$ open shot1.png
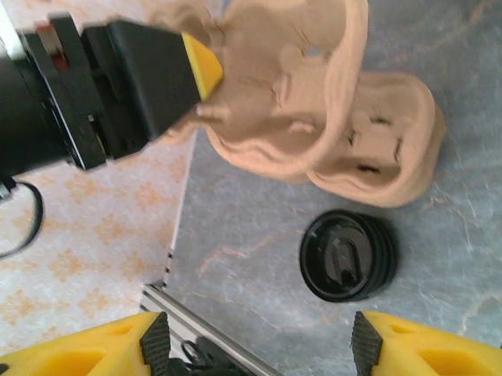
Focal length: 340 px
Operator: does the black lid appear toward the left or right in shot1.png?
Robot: right
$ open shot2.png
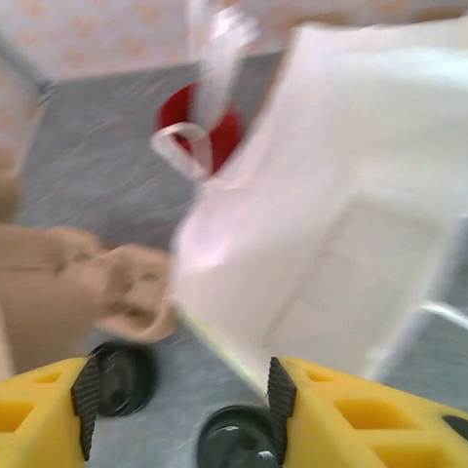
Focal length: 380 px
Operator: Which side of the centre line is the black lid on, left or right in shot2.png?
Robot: left
